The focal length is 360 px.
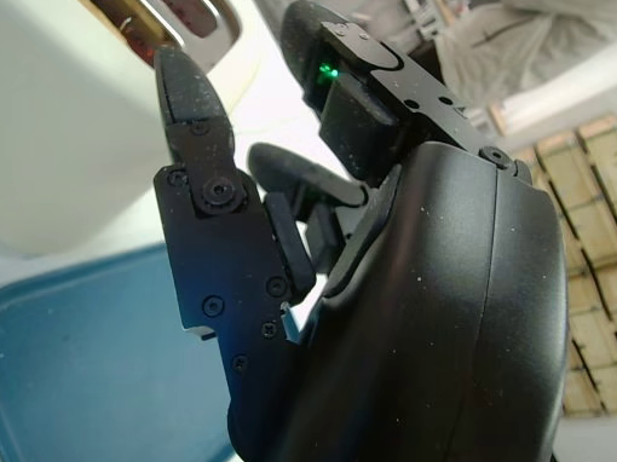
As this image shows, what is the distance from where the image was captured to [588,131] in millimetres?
2205

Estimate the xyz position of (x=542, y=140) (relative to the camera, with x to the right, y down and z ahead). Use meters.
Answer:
(1.557, -0.600, 2.409)

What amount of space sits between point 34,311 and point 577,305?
2.989 metres

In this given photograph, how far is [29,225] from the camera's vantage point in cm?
18.9

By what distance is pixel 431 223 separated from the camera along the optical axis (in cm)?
6.6

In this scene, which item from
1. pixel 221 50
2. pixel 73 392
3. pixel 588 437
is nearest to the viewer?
pixel 221 50

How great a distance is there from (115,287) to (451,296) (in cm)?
23.9

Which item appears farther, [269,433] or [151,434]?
[151,434]

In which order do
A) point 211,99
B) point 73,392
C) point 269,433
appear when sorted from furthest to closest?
point 73,392 → point 211,99 → point 269,433

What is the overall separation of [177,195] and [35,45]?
0.085 m

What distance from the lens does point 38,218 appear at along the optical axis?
18.4 cm

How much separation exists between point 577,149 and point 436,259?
278.7cm

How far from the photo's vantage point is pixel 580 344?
2.473 metres

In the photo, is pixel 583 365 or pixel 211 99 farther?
pixel 583 365

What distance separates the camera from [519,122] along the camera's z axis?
249.7 cm

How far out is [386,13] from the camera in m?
2.384

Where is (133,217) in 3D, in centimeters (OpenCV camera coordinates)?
(-13.1, -1.0, 27.1)

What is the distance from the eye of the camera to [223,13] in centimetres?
19.1

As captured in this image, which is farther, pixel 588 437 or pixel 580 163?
pixel 588 437

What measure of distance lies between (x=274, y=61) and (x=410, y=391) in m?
0.539

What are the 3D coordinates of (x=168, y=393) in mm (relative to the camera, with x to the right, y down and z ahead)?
(-94, 110, 245)

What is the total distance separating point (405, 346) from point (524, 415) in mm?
21

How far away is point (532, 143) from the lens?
2461mm
